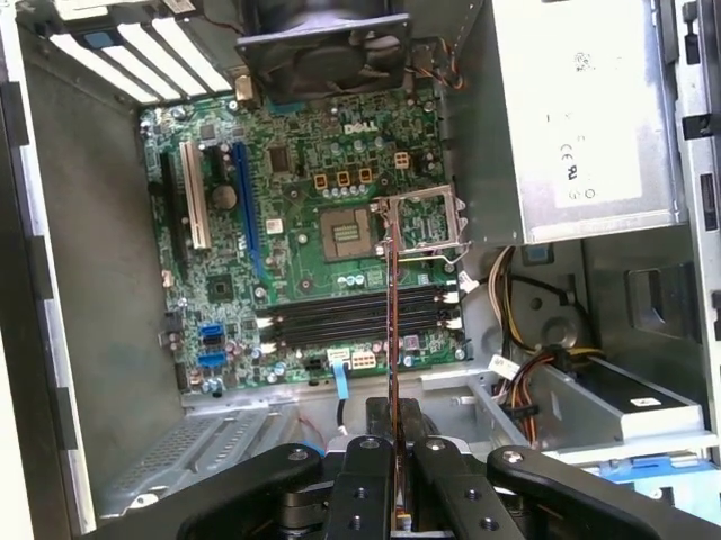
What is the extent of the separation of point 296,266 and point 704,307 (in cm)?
26.9

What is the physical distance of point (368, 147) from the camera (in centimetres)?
36.1

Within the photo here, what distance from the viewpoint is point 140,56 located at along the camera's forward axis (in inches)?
11.35

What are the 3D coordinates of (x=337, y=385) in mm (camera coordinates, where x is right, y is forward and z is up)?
(-19, 354, -88)

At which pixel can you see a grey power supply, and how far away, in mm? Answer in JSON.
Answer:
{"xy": [573, 111], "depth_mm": 218}

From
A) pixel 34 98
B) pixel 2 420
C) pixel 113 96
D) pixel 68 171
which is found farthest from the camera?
pixel 113 96

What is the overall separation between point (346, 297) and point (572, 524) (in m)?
0.28

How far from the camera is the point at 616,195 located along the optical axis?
219 mm

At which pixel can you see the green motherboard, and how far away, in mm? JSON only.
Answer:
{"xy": [303, 214], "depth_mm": 365}

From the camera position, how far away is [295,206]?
0.36 metres

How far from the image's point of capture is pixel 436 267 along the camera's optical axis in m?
0.36

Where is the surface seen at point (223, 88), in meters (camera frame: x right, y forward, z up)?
(-0.111, 0.357, 0.151)

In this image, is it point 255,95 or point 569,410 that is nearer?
point 569,410

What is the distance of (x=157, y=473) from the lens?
0.27 meters

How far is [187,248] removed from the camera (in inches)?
14.48

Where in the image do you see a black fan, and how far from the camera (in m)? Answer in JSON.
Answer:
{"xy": [321, 46], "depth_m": 0.243}

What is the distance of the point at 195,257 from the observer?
36.8 cm

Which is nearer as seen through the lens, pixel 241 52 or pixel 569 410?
pixel 241 52

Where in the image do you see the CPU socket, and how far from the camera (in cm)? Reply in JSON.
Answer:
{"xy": [344, 232], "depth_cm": 36.4}

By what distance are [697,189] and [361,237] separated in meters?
0.22

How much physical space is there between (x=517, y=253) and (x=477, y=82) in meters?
0.16
